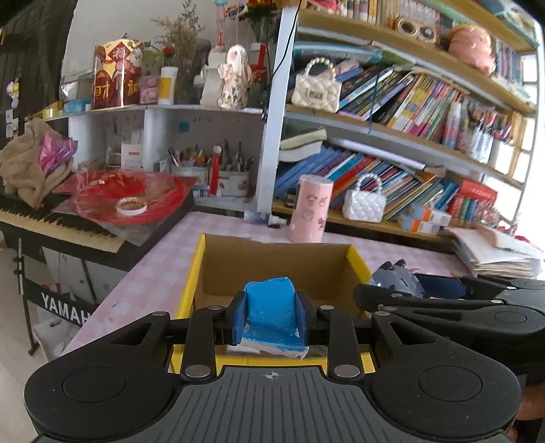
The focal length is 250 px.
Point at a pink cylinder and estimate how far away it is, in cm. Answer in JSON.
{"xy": [309, 217], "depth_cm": 59.3}
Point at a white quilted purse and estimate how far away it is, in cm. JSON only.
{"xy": [316, 93], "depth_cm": 57.2}
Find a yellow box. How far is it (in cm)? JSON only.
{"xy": [326, 271], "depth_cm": 41.2}
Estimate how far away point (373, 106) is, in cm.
63.3
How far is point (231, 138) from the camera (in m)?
0.87
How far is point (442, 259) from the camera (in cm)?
67.0
